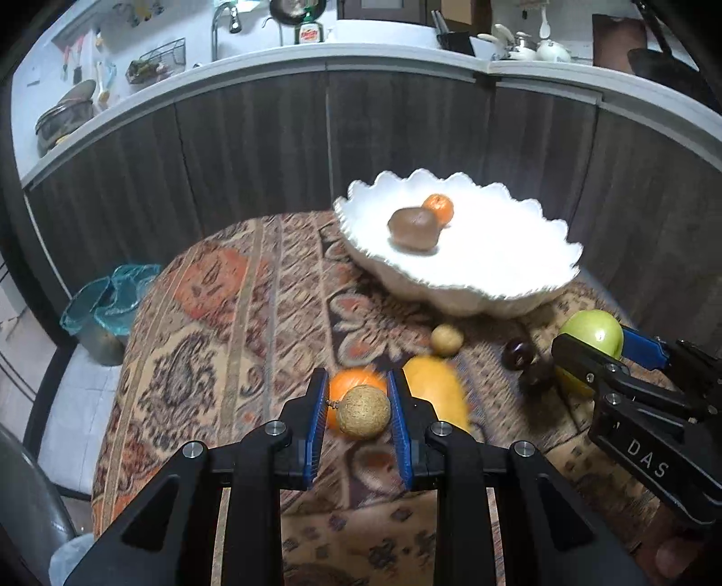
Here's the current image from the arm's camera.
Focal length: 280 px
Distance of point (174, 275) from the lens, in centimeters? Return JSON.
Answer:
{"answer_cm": 30.5}
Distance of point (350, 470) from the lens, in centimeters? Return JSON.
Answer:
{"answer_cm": 15.4}
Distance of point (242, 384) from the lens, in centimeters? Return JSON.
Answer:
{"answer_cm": 19.8}
